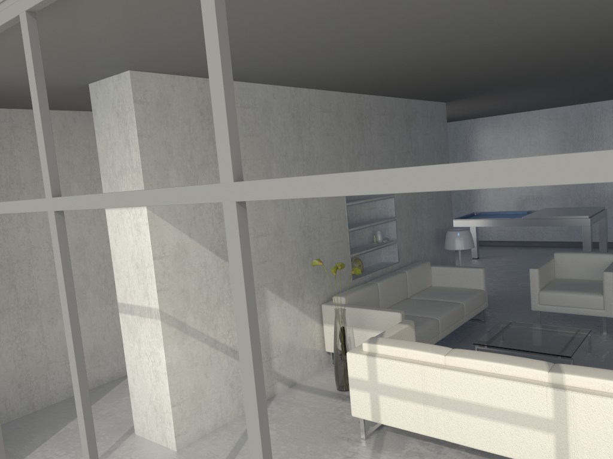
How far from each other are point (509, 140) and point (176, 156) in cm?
795

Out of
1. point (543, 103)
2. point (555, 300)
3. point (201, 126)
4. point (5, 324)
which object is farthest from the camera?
point (543, 103)

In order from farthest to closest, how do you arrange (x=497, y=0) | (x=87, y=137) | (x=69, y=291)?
1. (x=87, y=137)
2. (x=497, y=0)
3. (x=69, y=291)

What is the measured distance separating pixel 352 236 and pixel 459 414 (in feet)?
9.07

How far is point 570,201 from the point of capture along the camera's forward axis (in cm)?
940

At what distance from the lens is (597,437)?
8.39 ft

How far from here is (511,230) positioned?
10.1 meters

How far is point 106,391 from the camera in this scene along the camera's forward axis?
186 inches

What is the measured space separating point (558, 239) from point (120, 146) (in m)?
8.46

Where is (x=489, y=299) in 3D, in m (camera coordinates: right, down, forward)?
(2.28, 0.87, 6.61)

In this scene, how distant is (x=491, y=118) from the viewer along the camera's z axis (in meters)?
10.1

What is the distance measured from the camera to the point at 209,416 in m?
3.78

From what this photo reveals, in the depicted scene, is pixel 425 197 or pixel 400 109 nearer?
pixel 400 109

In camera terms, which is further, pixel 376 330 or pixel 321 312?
pixel 321 312

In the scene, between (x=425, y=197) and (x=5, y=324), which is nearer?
(x=5, y=324)

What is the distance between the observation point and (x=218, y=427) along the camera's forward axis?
384 cm

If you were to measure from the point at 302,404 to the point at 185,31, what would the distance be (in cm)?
283

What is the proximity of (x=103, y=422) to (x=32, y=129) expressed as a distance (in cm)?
245

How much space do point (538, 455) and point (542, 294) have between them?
9.48ft

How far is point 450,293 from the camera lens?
5527 millimetres

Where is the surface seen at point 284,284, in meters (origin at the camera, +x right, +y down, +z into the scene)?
(-0.18, 0.45, 4.41)

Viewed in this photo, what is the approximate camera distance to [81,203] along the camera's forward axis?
1.81m

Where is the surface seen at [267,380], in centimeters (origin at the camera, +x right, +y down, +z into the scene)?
(-31, 121, 425)
